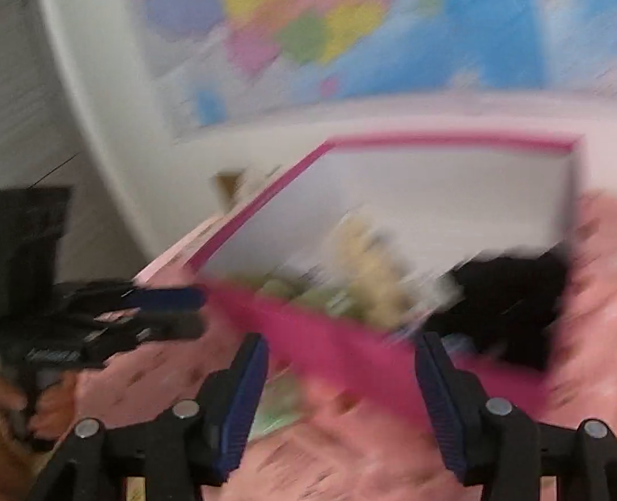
**Question:** I need to know which is nearer the camera, point (248, 217) or point (205, 186).
**Answer:** point (248, 217)

**Question:** does point (283, 425) exceed 13 centimeters in distance from the camera
**Answer:** yes

**Question:** What distance separates point (446, 102) from the camera? Give it in cm.
**Answer:** around 32.8 centimeters

**Question:** Depth estimate for point (143, 82), please. Give it in cm.
**Answer:** around 74.1 centimeters

**Question:** What's the camera's distance to point (421, 24)? Give it in cm.
**Answer:** around 28.6 centimeters

**Question:** From the camera, how far is point (216, 210)? Give it in cm.
**Answer:** around 87.2 centimeters

